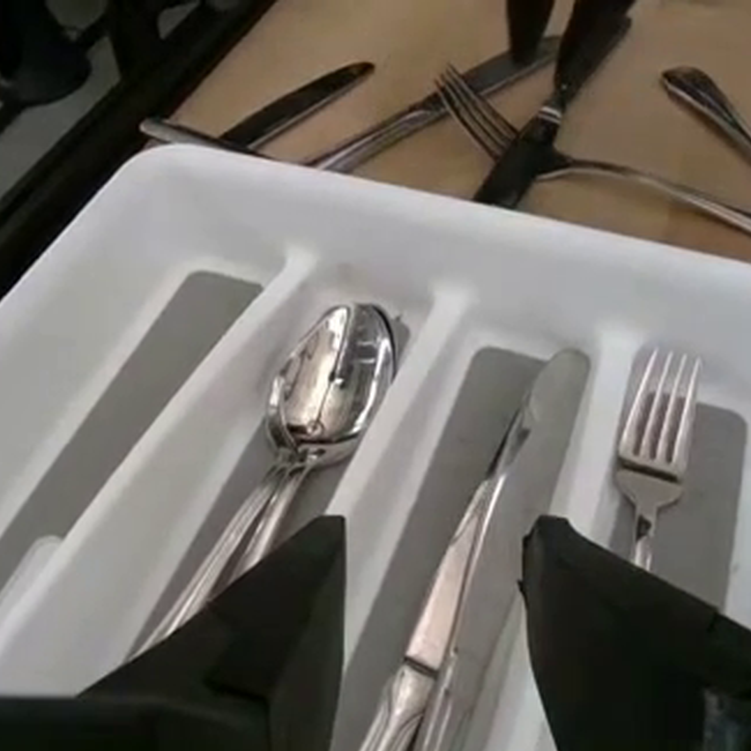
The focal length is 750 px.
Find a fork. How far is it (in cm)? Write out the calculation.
Location: (655, 437)
Edge pixels: (617, 451), (685, 464)
Apparent span = √((685 - 617)² + (464 - 451)²) = 69 px
Real span ≈ 2.2 cm
Distance from the camera = focal length · real span / apparent span = 750 · 2.2 / 69 = 23.9 cm
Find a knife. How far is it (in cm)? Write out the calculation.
Location: (470, 592)
Edge pixels: (432, 584), (503, 617)
Apparent span = √((503 - 432)² + (617 - 584)²) = 78 px
Real span ≈ 2.2 cm
Distance from the camera = focal length · real span / apparent span = 750 · 2.2 / 78 = 21.2 cm
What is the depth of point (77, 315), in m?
0.259
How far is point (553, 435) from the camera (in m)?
0.244
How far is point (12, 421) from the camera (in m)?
0.241
